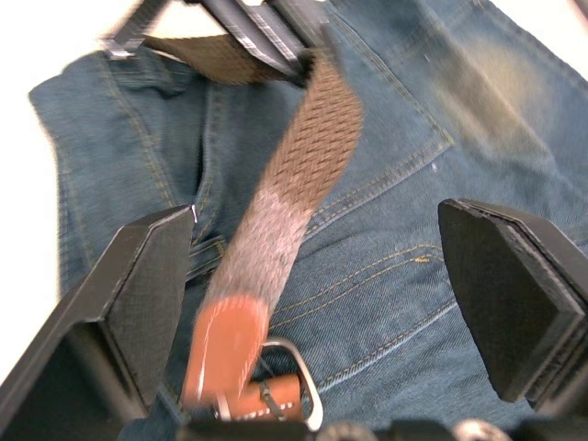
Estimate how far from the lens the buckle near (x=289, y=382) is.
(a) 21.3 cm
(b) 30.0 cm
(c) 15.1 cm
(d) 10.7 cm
c
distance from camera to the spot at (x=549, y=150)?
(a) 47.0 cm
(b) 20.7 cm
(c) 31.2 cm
c
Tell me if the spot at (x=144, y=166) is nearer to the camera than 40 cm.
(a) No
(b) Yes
b
